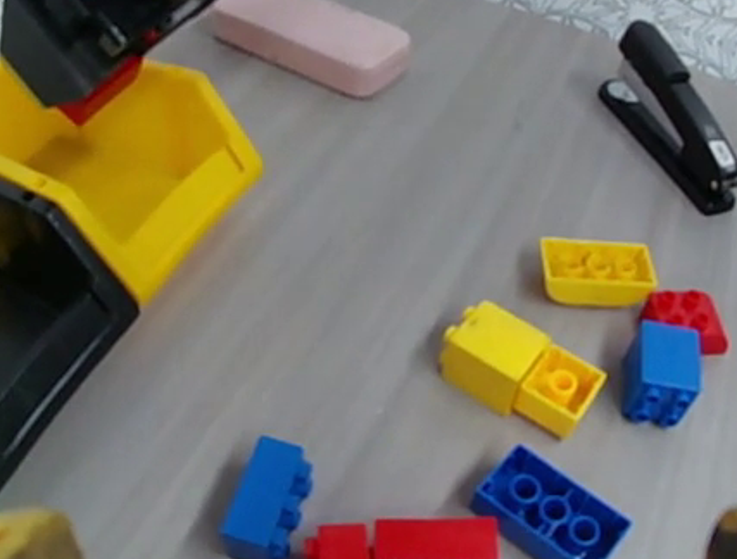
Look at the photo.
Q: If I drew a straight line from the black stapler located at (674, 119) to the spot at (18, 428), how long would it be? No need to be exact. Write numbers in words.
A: Forty-four centimetres.
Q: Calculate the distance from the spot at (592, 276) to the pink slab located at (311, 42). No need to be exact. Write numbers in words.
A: Twenty-seven centimetres.
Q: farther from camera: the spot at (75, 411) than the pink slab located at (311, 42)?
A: No.
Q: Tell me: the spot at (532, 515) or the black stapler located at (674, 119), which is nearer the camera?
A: The spot at (532, 515).
